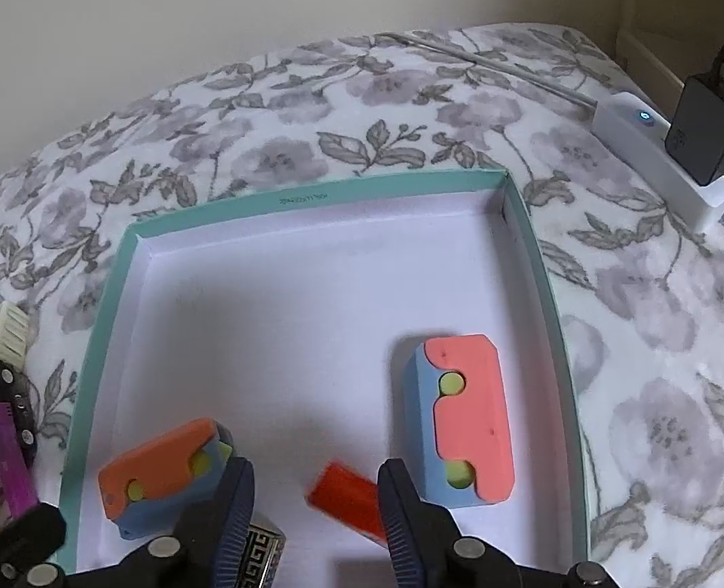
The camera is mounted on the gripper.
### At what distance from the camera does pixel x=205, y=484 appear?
15.1 centimeters

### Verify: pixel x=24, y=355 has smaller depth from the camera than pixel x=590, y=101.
yes

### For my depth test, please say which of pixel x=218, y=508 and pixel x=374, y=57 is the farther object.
pixel x=374, y=57

